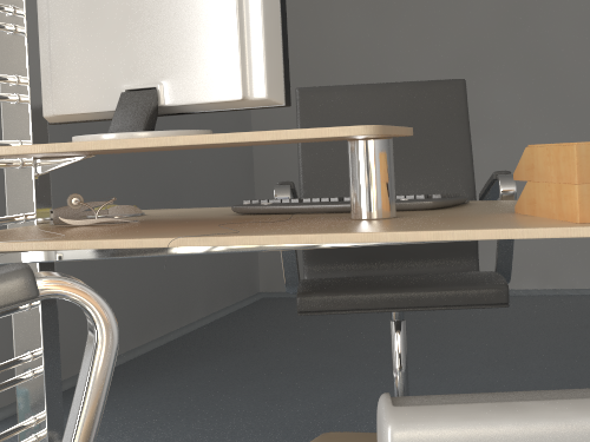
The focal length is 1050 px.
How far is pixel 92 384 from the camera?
67 cm

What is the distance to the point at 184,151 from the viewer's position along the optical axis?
5.32m

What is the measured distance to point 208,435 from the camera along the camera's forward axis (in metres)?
3.26

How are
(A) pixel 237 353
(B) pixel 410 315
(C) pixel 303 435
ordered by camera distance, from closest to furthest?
1. (C) pixel 303 435
2. (A) pixel 237 353
3. (B) pixel 410 315

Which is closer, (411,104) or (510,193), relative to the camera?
(510,193)

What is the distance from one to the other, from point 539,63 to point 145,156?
7.83ft

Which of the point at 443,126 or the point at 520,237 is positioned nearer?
the point at 520,237

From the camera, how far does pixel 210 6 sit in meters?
1.75

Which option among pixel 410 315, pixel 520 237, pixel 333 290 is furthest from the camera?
pixel 410 315

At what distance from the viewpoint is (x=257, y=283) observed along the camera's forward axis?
21.0 feet

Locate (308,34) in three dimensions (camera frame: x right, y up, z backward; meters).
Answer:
(0.08, 1.12, -6.24)

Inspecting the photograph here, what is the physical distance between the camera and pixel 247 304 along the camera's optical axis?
6103 mm

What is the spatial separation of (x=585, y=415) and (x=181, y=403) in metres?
2.23

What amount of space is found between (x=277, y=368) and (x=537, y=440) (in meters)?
2.62

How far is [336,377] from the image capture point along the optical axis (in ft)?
13.2

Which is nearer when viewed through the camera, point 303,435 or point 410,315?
point 303,435

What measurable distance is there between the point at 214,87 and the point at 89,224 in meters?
0.47

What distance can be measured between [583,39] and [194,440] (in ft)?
11.9

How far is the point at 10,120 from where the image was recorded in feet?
7.29

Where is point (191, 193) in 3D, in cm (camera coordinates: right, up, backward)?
(-53, 14, -539)

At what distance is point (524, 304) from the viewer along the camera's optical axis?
563 centimetres

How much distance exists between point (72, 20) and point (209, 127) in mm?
3784

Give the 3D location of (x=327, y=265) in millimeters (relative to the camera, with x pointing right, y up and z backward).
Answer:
(90, -124, -2914)
